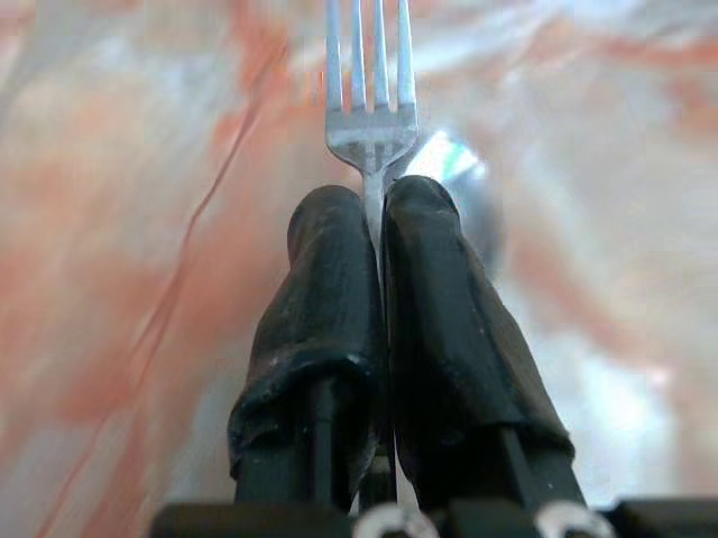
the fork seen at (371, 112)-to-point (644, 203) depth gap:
1.4 inches.
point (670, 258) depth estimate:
5.6 inches.
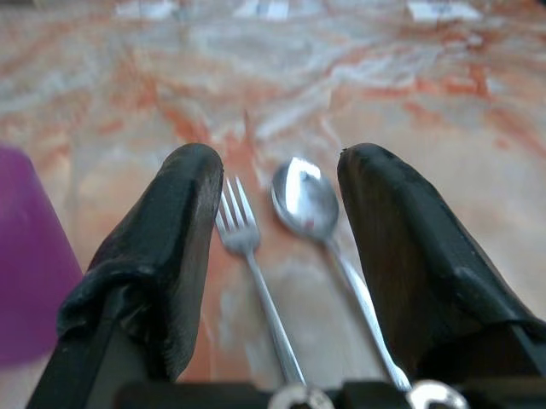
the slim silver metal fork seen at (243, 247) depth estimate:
8.1 inches.
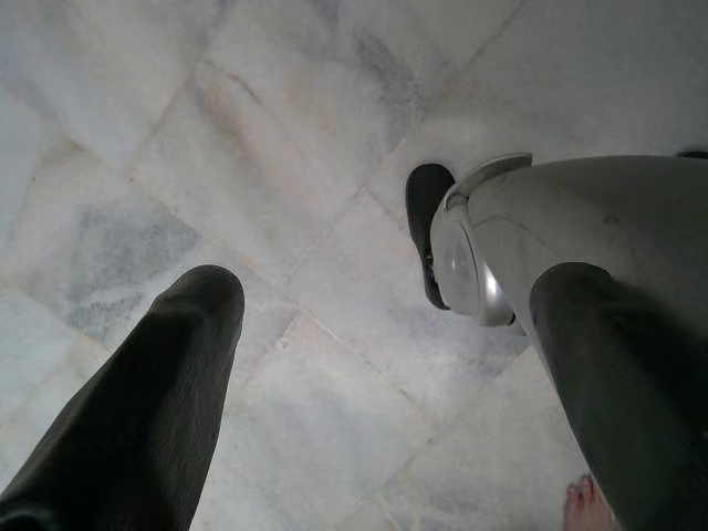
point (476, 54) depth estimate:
21.1 inches.
